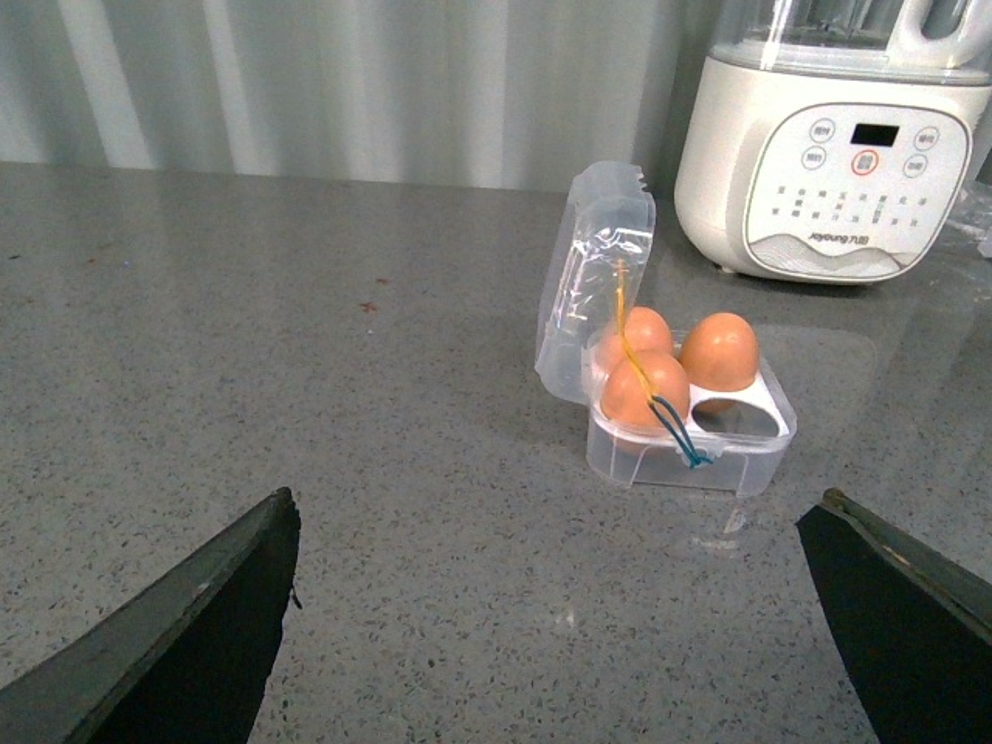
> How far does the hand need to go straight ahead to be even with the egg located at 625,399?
About 17.4 cm.
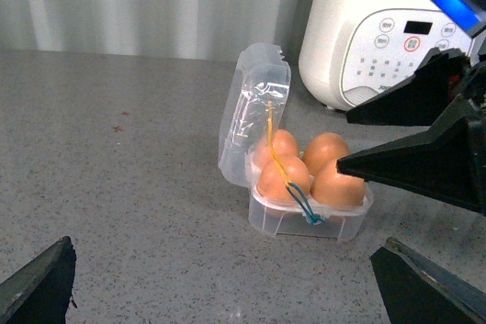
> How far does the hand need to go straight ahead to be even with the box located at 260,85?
About 17.1 cm.
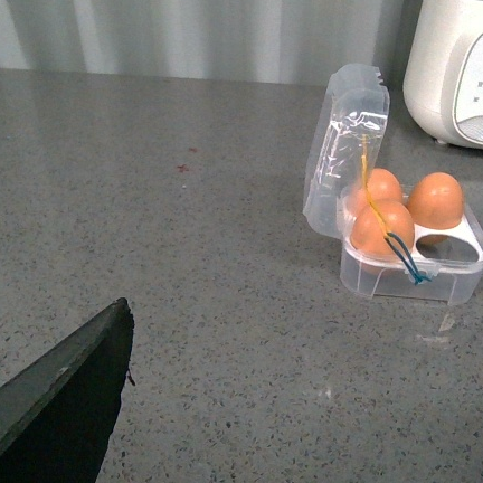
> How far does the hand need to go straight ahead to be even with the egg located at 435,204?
About 21.2 cm.
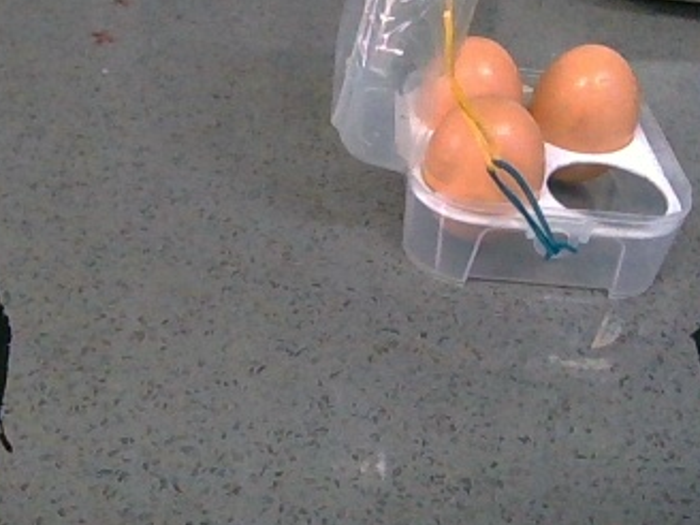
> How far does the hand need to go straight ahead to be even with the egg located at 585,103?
About 21.2 cm.
